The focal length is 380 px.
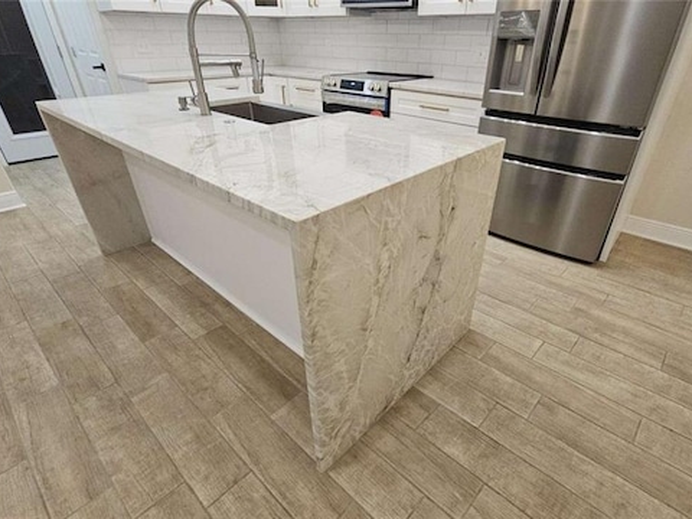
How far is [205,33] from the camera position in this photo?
3857 mm

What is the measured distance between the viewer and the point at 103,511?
116cm

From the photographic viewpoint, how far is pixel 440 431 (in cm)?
132

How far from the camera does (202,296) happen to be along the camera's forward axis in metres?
2.08

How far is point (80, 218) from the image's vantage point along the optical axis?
300 cm

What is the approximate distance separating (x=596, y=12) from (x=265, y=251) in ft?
6.18

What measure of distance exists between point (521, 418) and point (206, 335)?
4.49 feet

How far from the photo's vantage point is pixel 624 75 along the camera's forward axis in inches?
69.3

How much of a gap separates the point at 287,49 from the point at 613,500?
4.78 metres

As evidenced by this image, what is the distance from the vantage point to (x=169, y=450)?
4.31 ft

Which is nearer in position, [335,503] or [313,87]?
[335,503]

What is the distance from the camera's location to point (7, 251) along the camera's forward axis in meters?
2.58

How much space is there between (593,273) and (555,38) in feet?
4.32

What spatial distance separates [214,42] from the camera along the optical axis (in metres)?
3.93

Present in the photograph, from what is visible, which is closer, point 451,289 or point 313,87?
point 451,289

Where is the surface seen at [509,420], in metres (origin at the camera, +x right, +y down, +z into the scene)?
(0.60, 0.58, 1.35)

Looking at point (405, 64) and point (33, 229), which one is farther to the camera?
point (405, 64)

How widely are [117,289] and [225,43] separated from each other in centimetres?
297

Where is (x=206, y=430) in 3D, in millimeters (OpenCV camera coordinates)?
(-477, 594, 1376)

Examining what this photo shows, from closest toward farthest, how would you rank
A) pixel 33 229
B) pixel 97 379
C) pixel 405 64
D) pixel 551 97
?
pixel 97 379 → pixel 551 97 → pixel 33 229 → pixel 405 64

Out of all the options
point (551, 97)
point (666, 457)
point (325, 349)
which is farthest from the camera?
point (551, 97)

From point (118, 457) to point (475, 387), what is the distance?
1.26 metres

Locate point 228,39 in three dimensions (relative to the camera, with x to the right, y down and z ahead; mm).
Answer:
(-1174, -2231, 4001)
